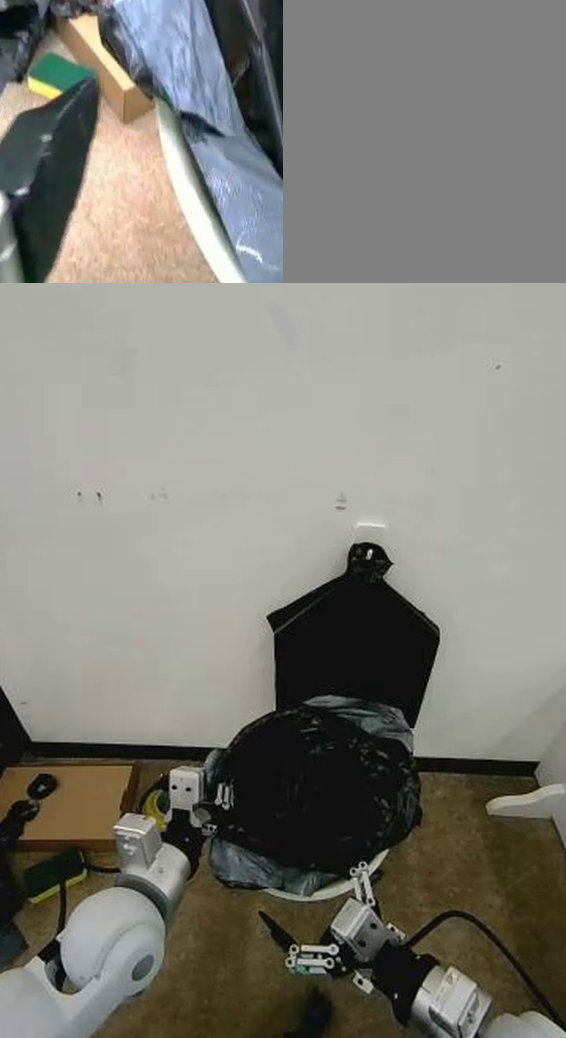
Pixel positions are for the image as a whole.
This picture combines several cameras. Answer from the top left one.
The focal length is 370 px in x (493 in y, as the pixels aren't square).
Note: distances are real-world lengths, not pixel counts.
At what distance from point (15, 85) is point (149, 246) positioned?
336 mm

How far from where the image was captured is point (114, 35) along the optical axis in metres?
0.165

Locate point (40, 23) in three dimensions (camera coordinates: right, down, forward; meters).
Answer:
(-0.193, -0.171, 0.728)

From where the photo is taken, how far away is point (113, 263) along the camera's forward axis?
520 millimetres

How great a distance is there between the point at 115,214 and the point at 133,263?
0.067 m

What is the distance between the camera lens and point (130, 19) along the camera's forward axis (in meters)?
0.162

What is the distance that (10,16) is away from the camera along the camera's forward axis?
2.261ft

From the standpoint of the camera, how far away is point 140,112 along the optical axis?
0.682 metres

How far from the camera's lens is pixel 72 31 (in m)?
0.731

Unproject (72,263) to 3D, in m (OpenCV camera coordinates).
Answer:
(-0.088, 0.117, 0.513)

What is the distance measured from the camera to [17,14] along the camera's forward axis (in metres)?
0.697

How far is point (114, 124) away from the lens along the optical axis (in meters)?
0.666

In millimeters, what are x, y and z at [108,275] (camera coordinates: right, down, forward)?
(-42, 130, 509)

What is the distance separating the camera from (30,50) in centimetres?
70.3
